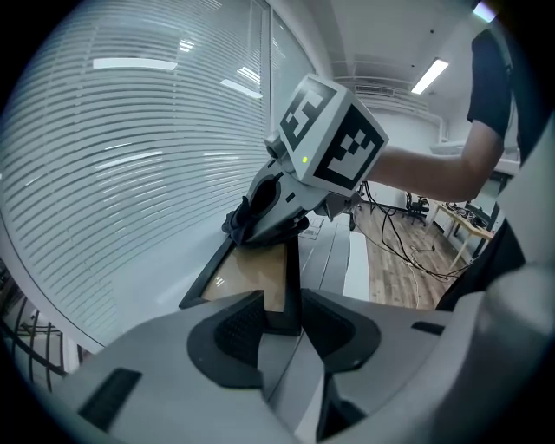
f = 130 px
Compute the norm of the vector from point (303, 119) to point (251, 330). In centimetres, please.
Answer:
16.3 centimetres
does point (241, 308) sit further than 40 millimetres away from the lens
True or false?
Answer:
true
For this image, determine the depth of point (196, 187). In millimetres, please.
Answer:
385 millimetres
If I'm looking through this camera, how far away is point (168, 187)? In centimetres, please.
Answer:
30.6 centimetres
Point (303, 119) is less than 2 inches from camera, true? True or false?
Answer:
false
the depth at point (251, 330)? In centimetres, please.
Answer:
7.9 centimetres
